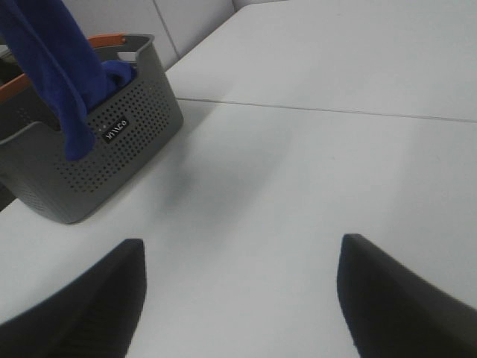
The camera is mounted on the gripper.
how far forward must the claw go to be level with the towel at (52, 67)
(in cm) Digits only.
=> 32.5
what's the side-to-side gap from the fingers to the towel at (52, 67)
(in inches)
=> 7.7 left
